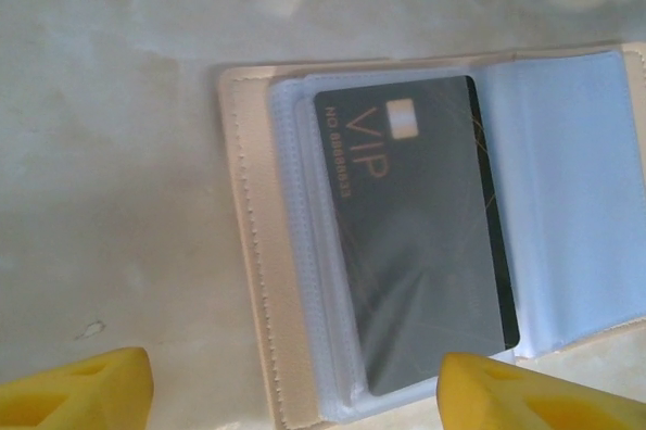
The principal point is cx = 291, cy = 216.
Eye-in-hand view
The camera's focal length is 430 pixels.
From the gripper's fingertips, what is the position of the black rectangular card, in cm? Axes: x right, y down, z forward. 3.1, -5.5, 2.9
